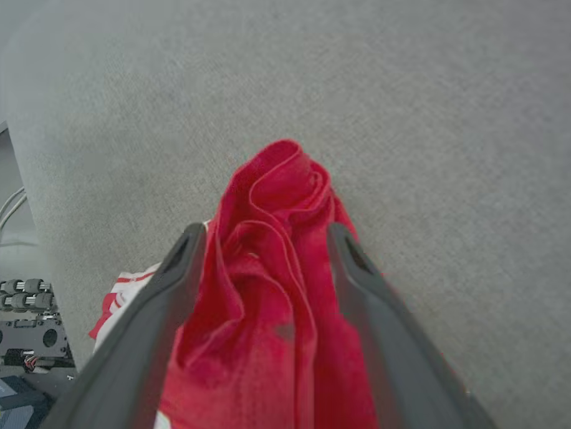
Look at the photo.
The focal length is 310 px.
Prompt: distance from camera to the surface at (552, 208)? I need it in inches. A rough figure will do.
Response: 7 in, roughly.

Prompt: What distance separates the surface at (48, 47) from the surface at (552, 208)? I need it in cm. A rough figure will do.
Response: They're about 48 cm apart.

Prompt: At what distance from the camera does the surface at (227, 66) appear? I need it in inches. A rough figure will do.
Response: Around 10 in.

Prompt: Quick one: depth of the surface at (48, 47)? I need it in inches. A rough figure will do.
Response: It's 13 in away.

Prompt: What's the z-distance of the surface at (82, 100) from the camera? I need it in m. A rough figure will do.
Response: It's about 0.27 m away.

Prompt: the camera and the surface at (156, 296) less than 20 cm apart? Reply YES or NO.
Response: YES

